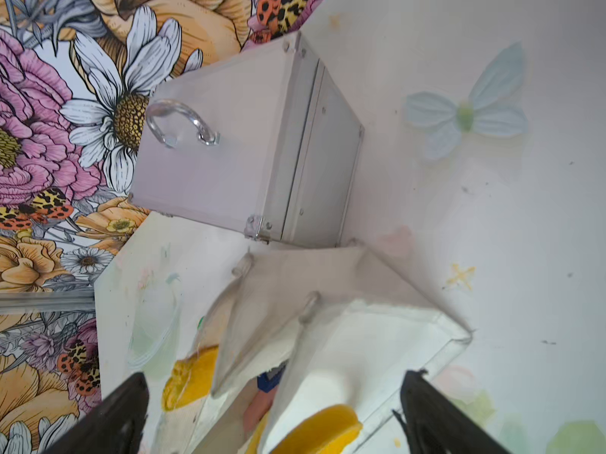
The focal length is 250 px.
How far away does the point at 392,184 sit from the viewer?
0.32 metres

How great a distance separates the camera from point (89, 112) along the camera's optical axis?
15.30 inches

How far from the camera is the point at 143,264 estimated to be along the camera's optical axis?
23.14 inches

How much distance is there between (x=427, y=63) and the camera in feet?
1.09

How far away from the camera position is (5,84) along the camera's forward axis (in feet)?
1.02

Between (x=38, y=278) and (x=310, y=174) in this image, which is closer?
(x=310, y=174)

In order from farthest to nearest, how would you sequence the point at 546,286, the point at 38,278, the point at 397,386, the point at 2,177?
the point at 38,278 > the point at 2,177 > the point at 397,386 > the point at 546,286

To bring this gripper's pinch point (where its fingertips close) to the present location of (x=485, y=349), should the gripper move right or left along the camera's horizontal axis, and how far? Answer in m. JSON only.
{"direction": "right", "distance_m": 0.178}

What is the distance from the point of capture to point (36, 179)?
0.42m

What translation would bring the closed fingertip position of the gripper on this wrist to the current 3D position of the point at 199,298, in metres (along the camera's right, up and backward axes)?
(-0.191, -0.074, -0.371)

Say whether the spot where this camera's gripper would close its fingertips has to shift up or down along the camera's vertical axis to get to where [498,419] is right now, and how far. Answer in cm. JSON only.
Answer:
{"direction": "down", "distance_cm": 10.5}

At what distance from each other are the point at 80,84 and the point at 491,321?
594 millimetres

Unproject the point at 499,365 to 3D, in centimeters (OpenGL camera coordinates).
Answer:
(17.5, -11.7, -24.8)

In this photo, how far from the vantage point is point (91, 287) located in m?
0.72

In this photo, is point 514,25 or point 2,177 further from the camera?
point 2,177

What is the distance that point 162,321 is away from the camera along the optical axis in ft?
1.68

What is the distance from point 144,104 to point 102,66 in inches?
3.01

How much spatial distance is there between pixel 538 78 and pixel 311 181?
0.23m

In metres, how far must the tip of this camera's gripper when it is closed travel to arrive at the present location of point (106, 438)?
0.05

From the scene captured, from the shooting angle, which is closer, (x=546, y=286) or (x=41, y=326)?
(x=546, y=286)

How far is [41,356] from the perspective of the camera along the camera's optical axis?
59.6 cm

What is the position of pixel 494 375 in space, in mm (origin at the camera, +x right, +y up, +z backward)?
(171, -126, -248)

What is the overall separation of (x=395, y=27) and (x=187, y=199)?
1.130 feet

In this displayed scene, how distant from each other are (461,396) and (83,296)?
38.57 inches

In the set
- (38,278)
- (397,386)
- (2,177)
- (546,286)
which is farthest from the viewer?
(38,278)

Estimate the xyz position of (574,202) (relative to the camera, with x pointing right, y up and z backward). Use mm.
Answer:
(227, 19, -245)

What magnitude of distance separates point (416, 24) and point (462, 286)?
1.004 ft
